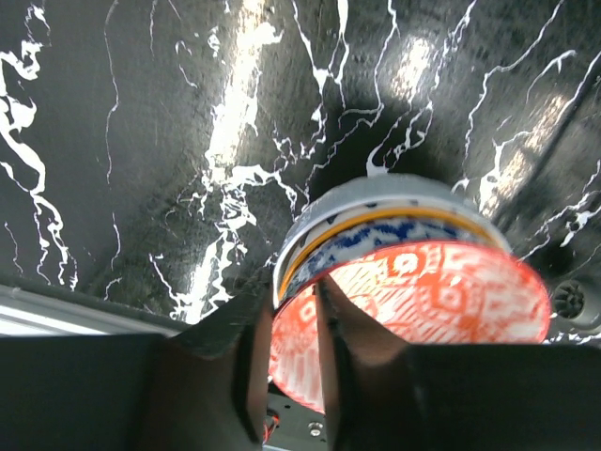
camera depth of pixel column 23, row 69 ... 19.8 cm
depth reading for pixel column 69, row 143 ... 22.1 cm
pixel column 235, row 112 vs pixel column 551, row 257 nearer camera ... pixel column 235, row 112
3D dist pixel column 121, row 167 to pixel column 235, row 112 ... 8.4 cm
camera range to pixel column 527, row 73 ... 18.1 cm
true distance pixel column 371, row 124 to pixel column 23, row 69 ... 19.3 cm
depth reading for pixel column 121, row 167 ... 22.8 cm
